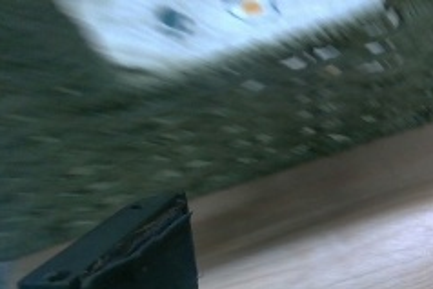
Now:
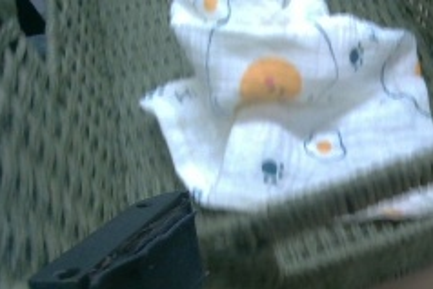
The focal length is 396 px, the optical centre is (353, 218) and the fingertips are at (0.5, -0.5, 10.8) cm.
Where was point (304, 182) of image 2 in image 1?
[223, 43]
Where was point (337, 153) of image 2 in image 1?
[270, 15]
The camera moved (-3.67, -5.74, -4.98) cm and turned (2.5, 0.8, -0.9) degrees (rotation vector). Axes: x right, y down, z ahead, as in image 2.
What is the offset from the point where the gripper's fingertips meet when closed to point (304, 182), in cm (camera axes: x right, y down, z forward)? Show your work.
Match in image 1: (223, 43)
Lens distortion: small
Without the rotation = (223, 43) rotated by (-2.5, -0.8, 0.9) degrees = (222, 61)
Parallax in y = 61 − 182 = -121 px
Pixels from centre = 61 − 218 = -157 px
Depth = (focal length × move down − pixels from centre × move ahead) ÷ parallax = (396 × (-5.74) − (-157) × (-4.98)) ÷ (-121) = (-2273.04 − 781.86) ÷ (-121) = -3054.9 ÷ (-121) = 25.2 cm
Right of the camera = (x − centre x) × depth ÷ focal length = (304 − 353) × 25.2 ÷ 396 = -3.1 cm
Down from the camera = (y − centre y) × depth ÷ focal length = (182 − 218) × 25.2 ÷ 396 = -2.3 cm
From the fingertips = (right, down, depth) − fingertips = (-3.1, -2.3, 25.2) − (0.5, -0.5, 10.8) = (-3.6, -1.8, 14.4) cm
Between the fingers? no
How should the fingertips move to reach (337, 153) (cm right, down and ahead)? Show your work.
Match in image 1: (270, 15)
Lens distortion: small
Without the rotation = (270, 15) rotated by (-2.5, -0.8, 0.9) degrees = (269, 35)
Parallax in y = 35 − 153 = -118 px
Pixels from centre = 35 − 218 = -183 px
Depth = (focal length × move down − pixels from centre × move ahead) ÷ parallax = (396 × (-5.74) − (-183) × (-4.98)) ÷ (-118) = (-2273.04 − 911.34) ÷ (-118) = -3184.38 ÷ (-118) = 27.0 cm
Right of the camera = (x − centre x) × depth ÷ focal length = (337 − 353) × 27.0 ÷ 396 = -1.1 cm
Down from the camera = (y − centre y) × depth ÷ focal length = (153 − 218) × 27.0 ÷ 396 = -4.4 cm
From the fingertips = (right, down, depth) − fingertips = (-1.1, -4.4, 27.0) − (0.5, -0.5, 10.8) = (-1.6, -3.9, 16.2) cm
Between the fingers? no
